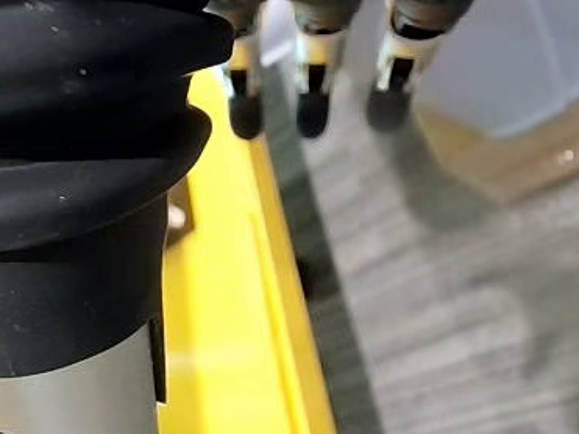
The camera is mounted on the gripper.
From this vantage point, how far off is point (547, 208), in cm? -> 58.3 cm
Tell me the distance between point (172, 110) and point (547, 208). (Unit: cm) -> 61.2 cm
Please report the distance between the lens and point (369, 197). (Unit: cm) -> 72.2 cm
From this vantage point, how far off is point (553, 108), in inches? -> 17.7 in
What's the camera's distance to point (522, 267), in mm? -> 592 mm
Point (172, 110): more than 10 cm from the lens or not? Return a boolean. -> False
